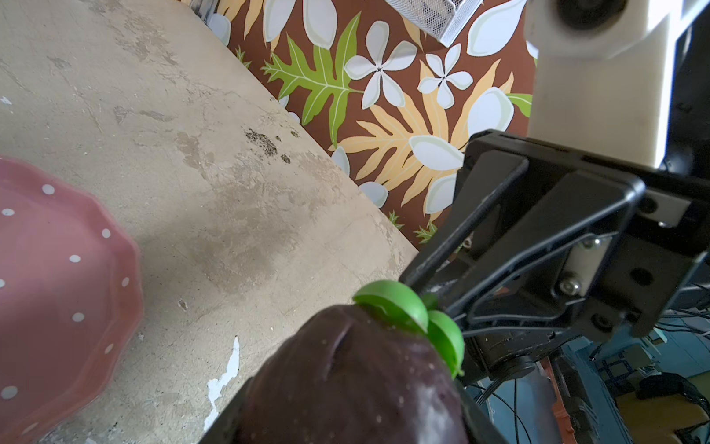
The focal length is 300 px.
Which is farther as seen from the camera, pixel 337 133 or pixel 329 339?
pixel 337 133

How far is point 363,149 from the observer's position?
673 millimetres

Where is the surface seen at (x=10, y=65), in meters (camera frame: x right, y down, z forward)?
(-0.323, -0.137, 0.276)

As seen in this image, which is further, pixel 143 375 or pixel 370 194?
pixel 370 194

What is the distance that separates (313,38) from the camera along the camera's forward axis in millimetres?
626

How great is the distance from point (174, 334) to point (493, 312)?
0.236 meters

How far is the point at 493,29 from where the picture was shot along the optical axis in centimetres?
51.6

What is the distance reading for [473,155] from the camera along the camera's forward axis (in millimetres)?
151

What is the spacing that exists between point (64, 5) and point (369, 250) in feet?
1.656

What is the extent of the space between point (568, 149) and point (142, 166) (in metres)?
0.359

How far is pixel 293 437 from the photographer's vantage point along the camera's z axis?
0.057m

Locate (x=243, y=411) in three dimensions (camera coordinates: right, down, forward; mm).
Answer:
(-25, 40, 66)

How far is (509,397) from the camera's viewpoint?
515mm

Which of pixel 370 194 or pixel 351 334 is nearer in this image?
pixel 351 334

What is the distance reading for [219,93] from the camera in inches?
19.13

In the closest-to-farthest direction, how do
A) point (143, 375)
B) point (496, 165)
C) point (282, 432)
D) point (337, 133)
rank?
point (282, 432) < point (496, 165) < point (143, 375) < point (337, 133)

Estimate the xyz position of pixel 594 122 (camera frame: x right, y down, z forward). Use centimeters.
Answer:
(9.8, -3.8, 12.3)

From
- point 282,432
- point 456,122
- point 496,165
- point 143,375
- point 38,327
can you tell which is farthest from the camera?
point 456,122

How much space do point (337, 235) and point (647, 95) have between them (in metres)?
0.390

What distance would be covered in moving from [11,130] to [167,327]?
0.660 feet

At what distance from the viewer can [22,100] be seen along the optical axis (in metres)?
0.264

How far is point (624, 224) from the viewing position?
0.351ft

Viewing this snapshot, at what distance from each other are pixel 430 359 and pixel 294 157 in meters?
0.486
